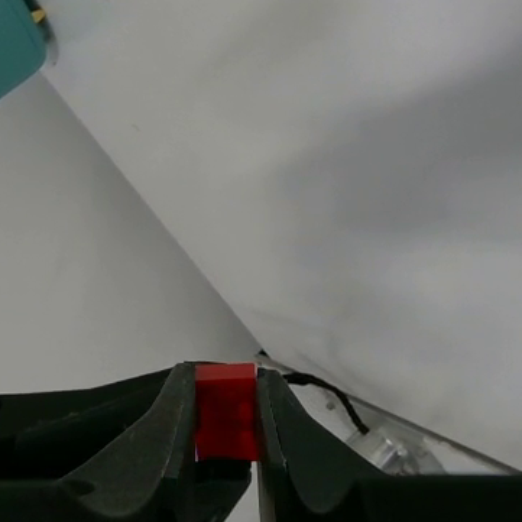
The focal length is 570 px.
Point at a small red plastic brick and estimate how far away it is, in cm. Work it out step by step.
Pixel: (224, 388)
Endpoints: (225, 365), (227, 457)
Size in pixels = √((227 - 225)² + (457 - 365)²) = 92 px
Real size ≈ 2.2 cm
Distance = focal length × real size / size in pixels = 570 × 2.2 / 92 = 13.6 cm
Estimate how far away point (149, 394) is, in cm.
16.1
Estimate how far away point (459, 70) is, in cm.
21.4
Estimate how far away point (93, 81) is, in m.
0.587
